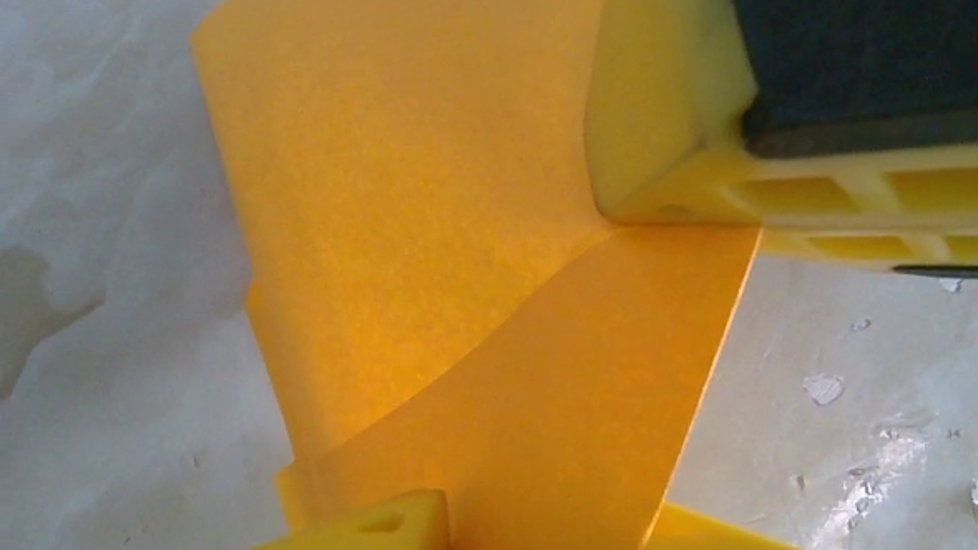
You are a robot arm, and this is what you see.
Counting only the direction the gripper points, the thin orange-yellow paper sheet at column 489, row 346 is ahead of the jaw tips by 3 cm.
In the wrist camera image, the vertical offset of the thin orange-yellow paper sheet at column 489, row 346 from the gripper's pointing line is 1 cm up.
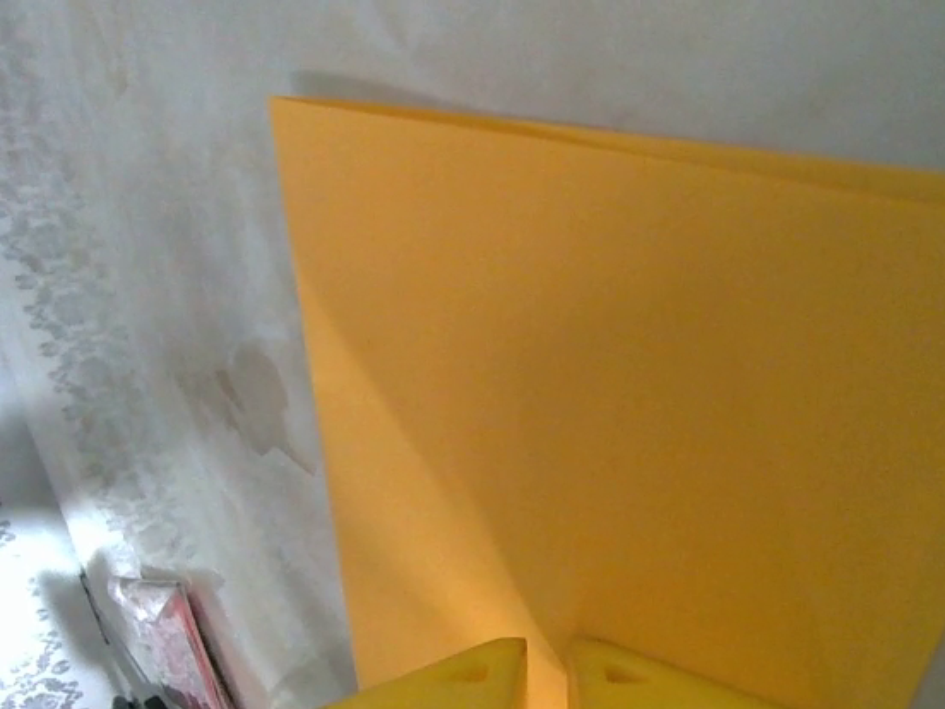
In the wrist camera image, the vertical offset of the paper at column 706, row 418 from the gripper's pointing line is 4 cm up.
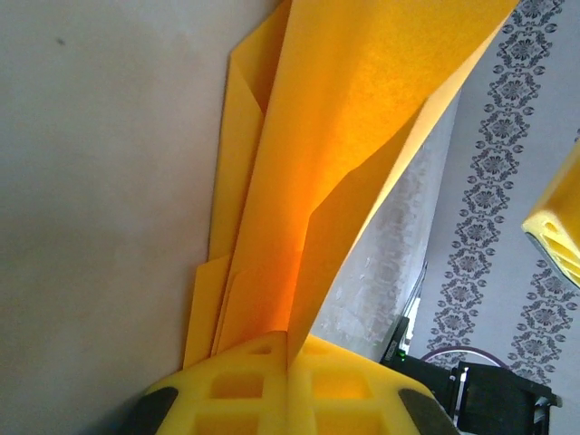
In the wrist camera image, the vertical offset of the thin orange-yellow paper sheet at column 372, row 72 from the gripper's pointing line is 7 cm up.
